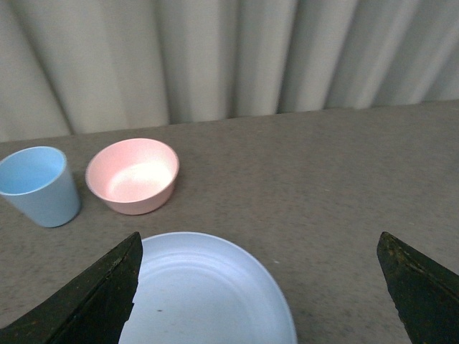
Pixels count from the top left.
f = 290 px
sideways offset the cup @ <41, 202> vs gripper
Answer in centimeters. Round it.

The arm's lateral step to align the jaws with the cup @ <41, 202> is 22cm left.

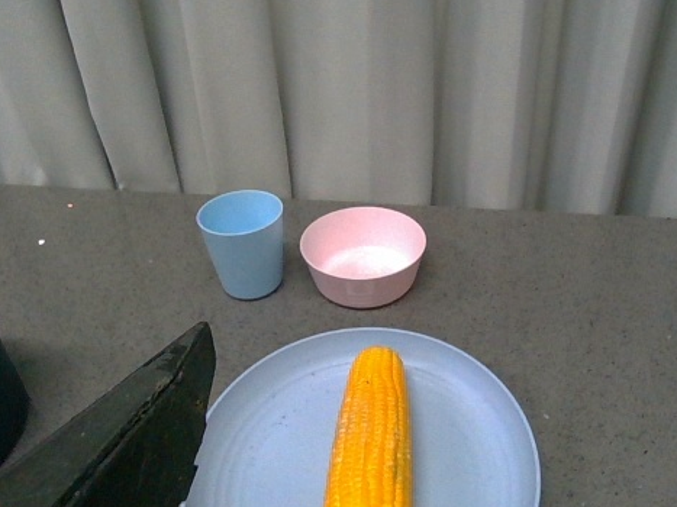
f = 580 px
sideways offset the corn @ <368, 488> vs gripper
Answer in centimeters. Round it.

The arm's lateral step to align the jaws with the corn @ <368, 488> is 2cm left.

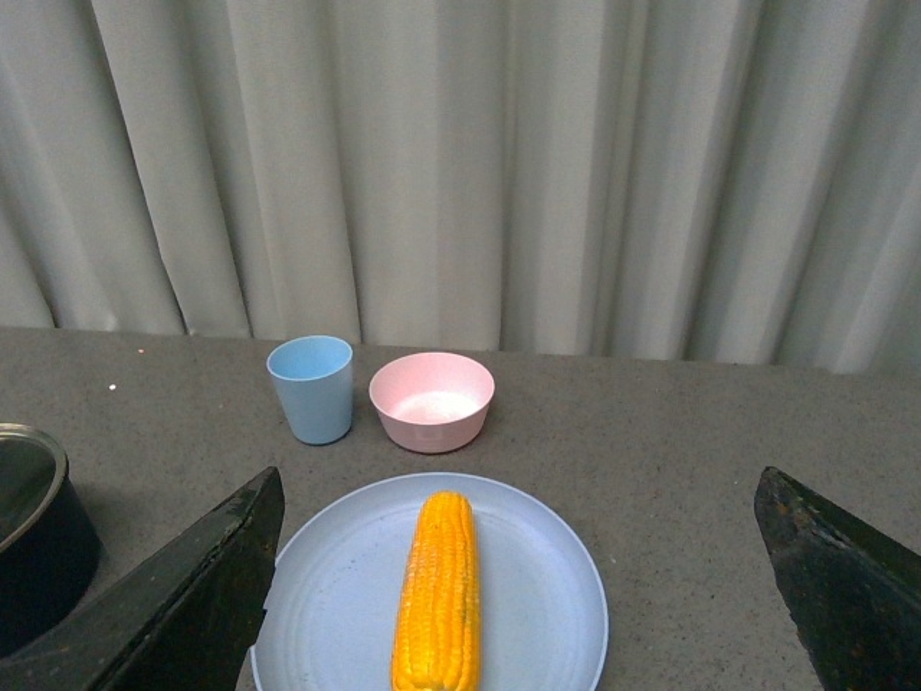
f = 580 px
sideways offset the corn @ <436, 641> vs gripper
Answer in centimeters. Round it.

The arm's lateral step to align the jaws with the corn @ <436, 641> is 2cm left.

